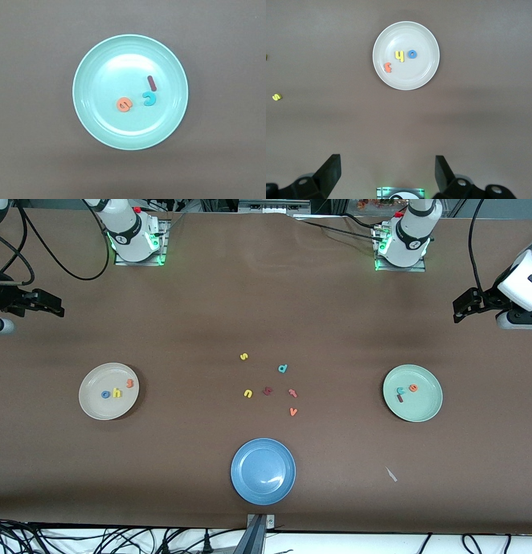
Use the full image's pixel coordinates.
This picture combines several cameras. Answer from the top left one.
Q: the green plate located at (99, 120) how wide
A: It measures about 196 mm.
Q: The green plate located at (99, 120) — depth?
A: The green plate located at (99, 120) sits about 546 mm away.
